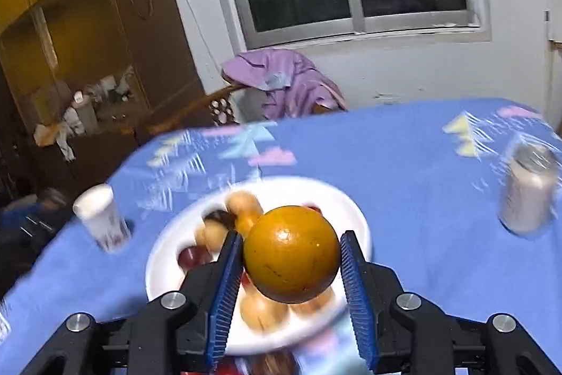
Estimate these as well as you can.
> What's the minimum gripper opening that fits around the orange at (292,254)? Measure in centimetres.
3.5 cm
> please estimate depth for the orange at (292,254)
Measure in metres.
0.106 m
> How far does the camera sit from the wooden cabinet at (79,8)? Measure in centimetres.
138.9 cm
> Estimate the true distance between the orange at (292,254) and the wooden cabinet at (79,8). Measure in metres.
1.947 m
